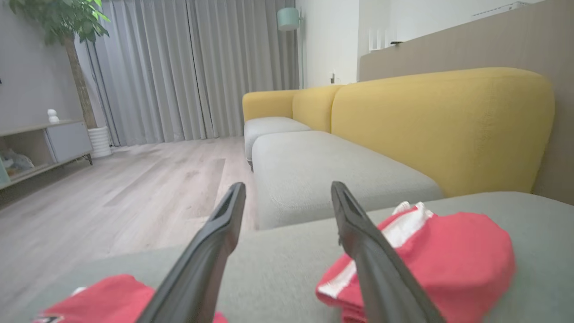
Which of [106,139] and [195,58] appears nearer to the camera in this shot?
[106,139]

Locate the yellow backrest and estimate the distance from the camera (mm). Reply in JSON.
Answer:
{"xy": [439, 125], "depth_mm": 726}

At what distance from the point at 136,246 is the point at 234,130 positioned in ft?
9.106

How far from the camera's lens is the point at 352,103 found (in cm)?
132.9

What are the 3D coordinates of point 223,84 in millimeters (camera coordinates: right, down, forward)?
(-973, -1332, 3324)

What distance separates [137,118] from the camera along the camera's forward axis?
10.539 feet

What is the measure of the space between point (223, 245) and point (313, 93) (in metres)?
2.074

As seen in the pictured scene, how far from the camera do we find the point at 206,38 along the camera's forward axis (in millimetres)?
3099

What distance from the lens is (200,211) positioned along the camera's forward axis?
127.3cm

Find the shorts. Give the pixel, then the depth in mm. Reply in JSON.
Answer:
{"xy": [449, 251], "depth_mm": 288}

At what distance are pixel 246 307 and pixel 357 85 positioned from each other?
1.403m

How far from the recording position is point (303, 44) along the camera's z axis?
3.062 m

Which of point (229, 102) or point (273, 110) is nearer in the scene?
point (273, 110)

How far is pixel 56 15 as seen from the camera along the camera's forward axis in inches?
78.30

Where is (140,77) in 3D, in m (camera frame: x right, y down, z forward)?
(-2.095, -1.342, 3.072)

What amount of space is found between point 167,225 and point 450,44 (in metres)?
1.652

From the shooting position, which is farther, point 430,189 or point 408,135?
point 408,135

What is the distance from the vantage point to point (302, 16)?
3012 millimetres

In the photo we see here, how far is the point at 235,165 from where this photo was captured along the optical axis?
6.745 feet
